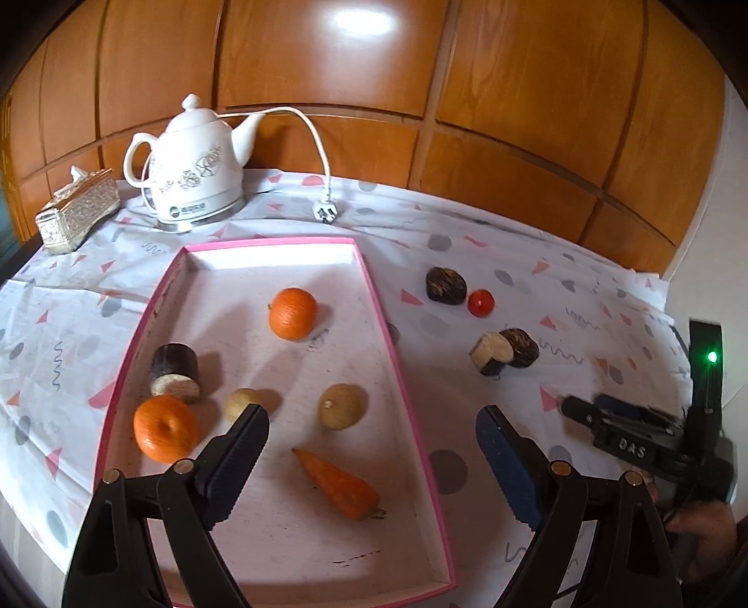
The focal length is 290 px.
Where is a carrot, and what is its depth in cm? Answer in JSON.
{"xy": [338, 485], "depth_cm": 12.8}
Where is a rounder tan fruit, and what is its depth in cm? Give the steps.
Location: (341, 406)
Endpoints: (341, 430), (344, 383)
Size in the image = √((344 − 341)² + (430 − 383)²) = 47 px
Actual size ≈ 2.7 cm
Distance = focal length × actual size / size in the image = 290 × 2.7 / 47 = 16.7 cm
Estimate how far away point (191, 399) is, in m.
0.157
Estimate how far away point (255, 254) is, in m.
0.266
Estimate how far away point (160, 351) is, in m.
0.146
